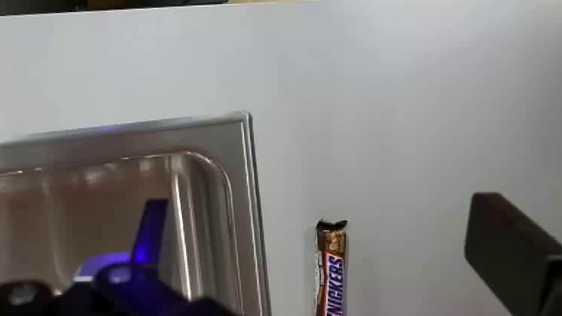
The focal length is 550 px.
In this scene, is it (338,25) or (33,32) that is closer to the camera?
(33,32)

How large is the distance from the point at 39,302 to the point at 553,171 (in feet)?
2.395

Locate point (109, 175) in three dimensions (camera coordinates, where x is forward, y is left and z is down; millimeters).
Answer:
(627, 201, 20)

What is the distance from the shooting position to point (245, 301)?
59.0 centimetres

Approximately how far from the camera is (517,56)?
69.6cm

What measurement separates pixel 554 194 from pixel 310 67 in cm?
36.1

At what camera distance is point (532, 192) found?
717 millimetres

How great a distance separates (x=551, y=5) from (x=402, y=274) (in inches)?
14.65

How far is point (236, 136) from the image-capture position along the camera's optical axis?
574 mm

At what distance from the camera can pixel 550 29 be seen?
710 millimetres

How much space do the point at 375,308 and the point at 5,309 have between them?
1.939 ft

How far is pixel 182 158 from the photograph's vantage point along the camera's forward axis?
24.14 inches

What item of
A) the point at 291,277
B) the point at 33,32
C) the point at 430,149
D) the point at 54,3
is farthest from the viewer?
the point at 54,3

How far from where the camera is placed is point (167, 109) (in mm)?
549

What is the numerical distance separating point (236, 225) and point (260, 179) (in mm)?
55

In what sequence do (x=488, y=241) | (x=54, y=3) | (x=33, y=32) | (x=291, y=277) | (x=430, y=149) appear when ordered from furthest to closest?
(x=54, y=3) → (x=430, y=149) → (x=291, y=277) → (x=33, y=32) → (x=488, y=241)

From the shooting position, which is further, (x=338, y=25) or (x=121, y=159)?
(x=338, y=25)

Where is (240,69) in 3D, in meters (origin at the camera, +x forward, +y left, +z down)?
(0.573, 0.043, -0.093)

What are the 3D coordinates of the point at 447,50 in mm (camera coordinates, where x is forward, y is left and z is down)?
(660, -189, -123)

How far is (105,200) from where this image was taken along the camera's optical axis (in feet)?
2.061

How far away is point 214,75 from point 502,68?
0.353 meters

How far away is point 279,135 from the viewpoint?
59.3cm

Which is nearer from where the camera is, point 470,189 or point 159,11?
point 159,11
